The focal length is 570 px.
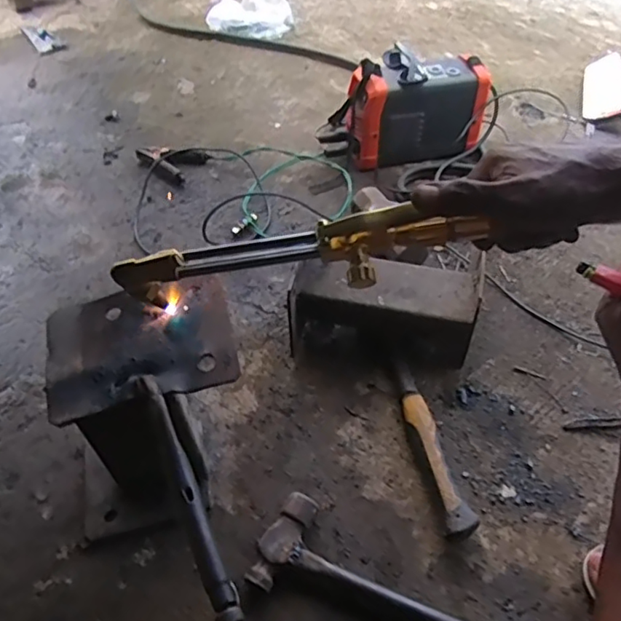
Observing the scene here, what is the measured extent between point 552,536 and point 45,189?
1.00 meters

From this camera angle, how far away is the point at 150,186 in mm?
1055

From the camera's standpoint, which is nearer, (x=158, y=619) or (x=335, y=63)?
(x=158, y=619)

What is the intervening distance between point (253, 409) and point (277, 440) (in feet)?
0.18

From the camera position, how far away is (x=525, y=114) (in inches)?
48.68

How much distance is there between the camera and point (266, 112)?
48.44 inches

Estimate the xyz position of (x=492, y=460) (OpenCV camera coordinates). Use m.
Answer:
(0.218, 0.180, 0.671)

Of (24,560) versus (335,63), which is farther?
(335,63)

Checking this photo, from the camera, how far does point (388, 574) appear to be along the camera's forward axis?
59.6cm

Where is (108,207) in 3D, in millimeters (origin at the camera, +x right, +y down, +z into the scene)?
(-363, -185, 1032)

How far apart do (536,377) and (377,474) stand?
25.8 centimetres

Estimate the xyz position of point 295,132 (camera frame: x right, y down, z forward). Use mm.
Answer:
(-30, -372, 1192)

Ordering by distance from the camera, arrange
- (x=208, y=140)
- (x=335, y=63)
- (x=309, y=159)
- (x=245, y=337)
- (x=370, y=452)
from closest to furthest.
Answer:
(x=370, y=452) < (x=245, y=337) < (x=309, y=159) < (x=208, y=140) < (x=335, y=63)

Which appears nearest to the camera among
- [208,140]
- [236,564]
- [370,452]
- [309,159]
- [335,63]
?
[236,564]

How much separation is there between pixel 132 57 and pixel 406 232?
124.6cm

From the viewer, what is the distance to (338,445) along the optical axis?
69.9cm

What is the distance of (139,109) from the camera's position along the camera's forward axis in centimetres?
124.1

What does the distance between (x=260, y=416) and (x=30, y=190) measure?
2.183ft

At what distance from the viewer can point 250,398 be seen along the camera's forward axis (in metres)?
0.75

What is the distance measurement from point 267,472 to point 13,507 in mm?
297

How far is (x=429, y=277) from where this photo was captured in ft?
2.49

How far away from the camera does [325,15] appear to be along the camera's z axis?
155.2 centimetres

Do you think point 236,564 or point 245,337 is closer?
point 236,564
